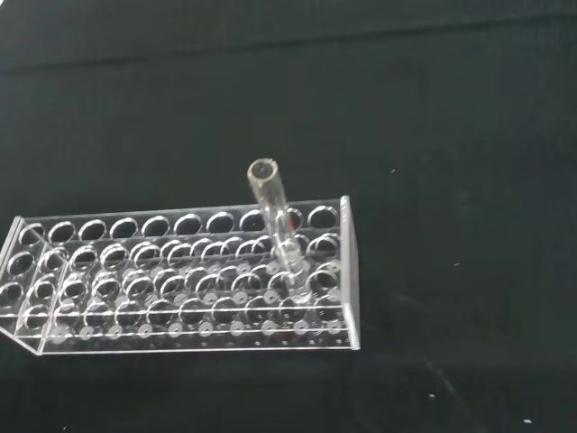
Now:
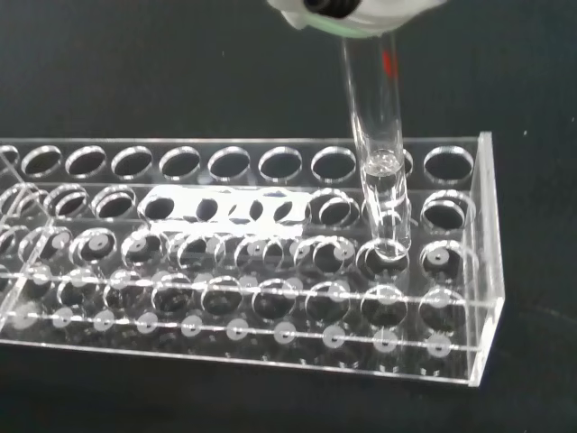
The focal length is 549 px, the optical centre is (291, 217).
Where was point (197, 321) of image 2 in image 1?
[178, 326]
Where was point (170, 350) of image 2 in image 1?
[162, 347]
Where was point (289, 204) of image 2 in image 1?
[229, 250]
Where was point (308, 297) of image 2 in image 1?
[248, 306]
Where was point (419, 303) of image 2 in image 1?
[317, 303]
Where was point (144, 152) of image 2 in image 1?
[131, 222]
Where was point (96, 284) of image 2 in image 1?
[109, 311]
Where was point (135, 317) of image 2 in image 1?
[137, 330]
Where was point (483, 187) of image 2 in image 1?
[345, 234]
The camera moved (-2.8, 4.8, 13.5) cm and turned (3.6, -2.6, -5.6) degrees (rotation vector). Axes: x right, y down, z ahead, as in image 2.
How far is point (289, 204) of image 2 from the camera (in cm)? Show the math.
Match in image 1: (229, 250)
Lens distortion: small
With the camera's turn undone = (229, 250) rotated by (-3.6, 2.6, 5.6) degrees = (249, 280)
Parallax in y = 280 - 204 = 76 px
Pixels from centre = 280 - 217 = 63 px
Depth = (focal length × move down - pixels from centre × move ahead) / parallax = (549 × 4.8 - 63 × 13.5) / 76 = (2635.2 - 850.5) / 76 = 1784.7 / 76 = 23.5 cm
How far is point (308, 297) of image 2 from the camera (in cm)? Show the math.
Match in image 1: (248, 306)
Lens distortion: small
With the camera's turn undone = (248, 306) rotated by (-3.6, 2.6, 5.6) degrees = (262, 338)
Parallax in x = 262 - 308 = -46 px
Pixels from centre = 262 - 291 = -29 px
Depth = (focal length × move right - pixels from centre × move ahead) / parallax = (549 × (-2.8) - (-29) × 13.5) / (-46) = (-1537.2 - (-391.5)) / (-46) = -1145.7 / (-46) = 24.9 cm
